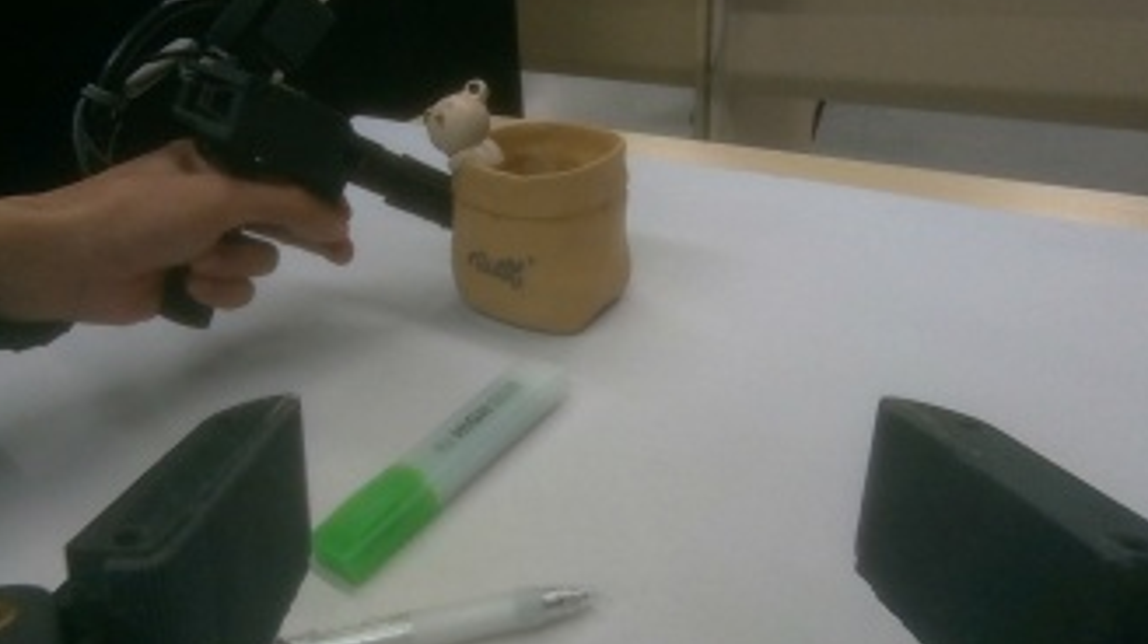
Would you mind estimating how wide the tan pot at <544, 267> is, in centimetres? Roughly 7.5 centimetres.
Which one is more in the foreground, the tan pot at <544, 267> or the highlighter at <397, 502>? The highlighter.
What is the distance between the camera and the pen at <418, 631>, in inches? Roughly 8.6 inches.
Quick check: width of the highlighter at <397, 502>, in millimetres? Roughly 23 millimetres.
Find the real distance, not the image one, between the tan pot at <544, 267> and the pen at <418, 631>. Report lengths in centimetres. Roughly 17.2 centimetres.
